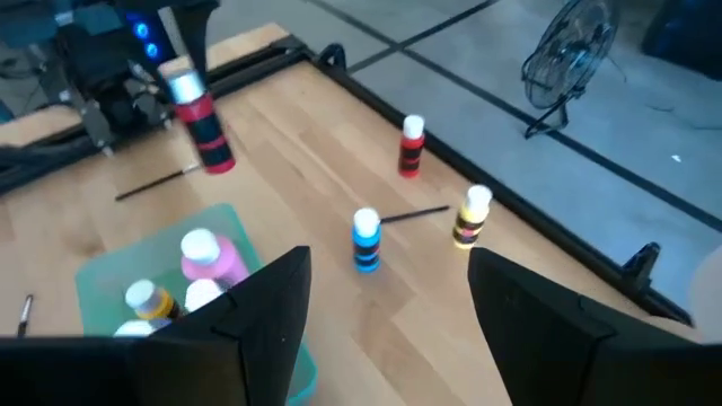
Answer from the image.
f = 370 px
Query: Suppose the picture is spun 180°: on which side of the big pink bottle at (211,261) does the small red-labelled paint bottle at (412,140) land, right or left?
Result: Left.
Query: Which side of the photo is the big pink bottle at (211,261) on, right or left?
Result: Left.
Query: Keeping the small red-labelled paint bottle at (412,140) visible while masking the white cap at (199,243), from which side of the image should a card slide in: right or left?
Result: Left.
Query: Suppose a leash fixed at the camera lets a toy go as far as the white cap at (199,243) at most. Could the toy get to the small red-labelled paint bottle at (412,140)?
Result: No.
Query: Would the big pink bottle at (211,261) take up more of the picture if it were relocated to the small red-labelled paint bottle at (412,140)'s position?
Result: No.
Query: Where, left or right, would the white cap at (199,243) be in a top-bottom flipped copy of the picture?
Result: Left.
